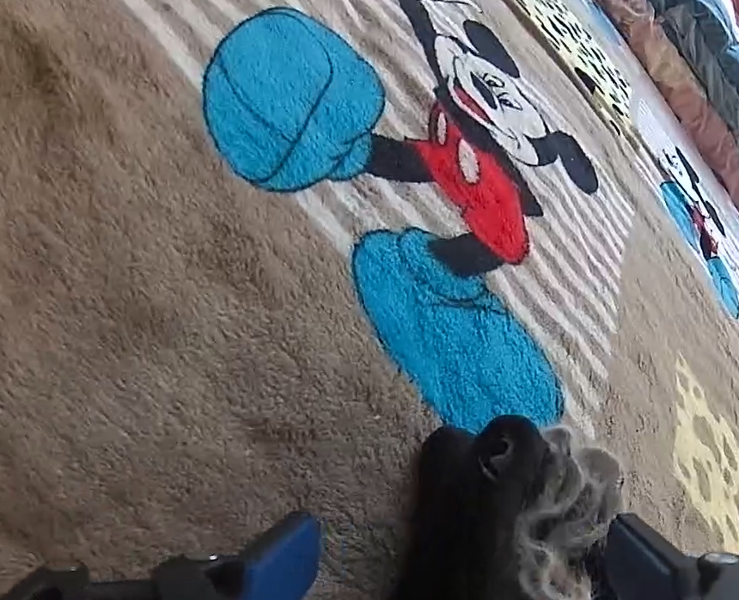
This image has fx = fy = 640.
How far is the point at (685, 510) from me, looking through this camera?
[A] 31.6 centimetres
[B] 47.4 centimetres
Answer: A
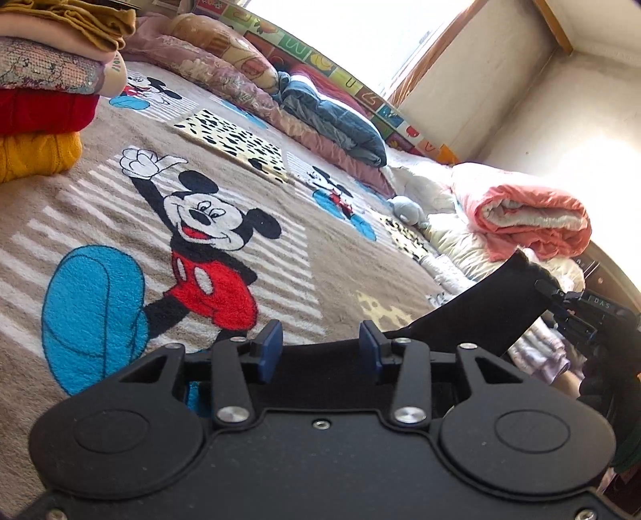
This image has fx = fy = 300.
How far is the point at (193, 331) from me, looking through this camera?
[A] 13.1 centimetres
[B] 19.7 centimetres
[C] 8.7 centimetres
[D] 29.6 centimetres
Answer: B
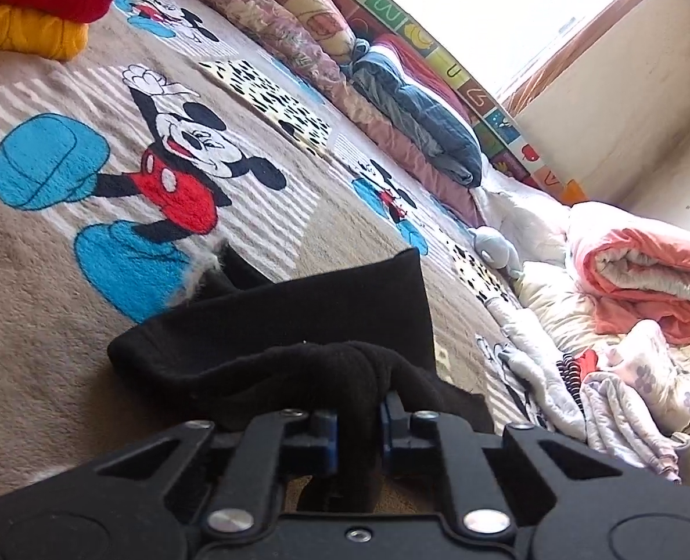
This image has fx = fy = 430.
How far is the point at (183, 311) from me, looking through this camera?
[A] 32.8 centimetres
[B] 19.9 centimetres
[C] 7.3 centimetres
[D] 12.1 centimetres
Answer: B
